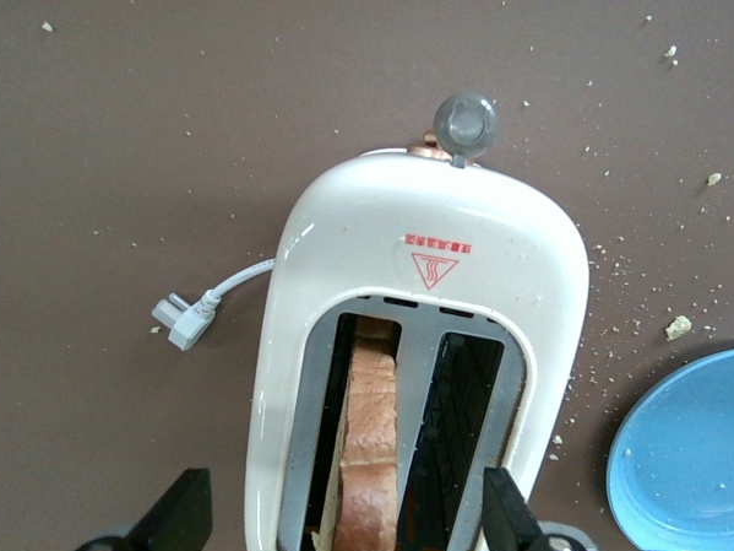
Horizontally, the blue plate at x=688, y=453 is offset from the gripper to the right.
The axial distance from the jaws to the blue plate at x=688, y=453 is 20 centimeters.
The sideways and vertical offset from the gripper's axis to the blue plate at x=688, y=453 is 25 centimeters right and 7 centimeters down.
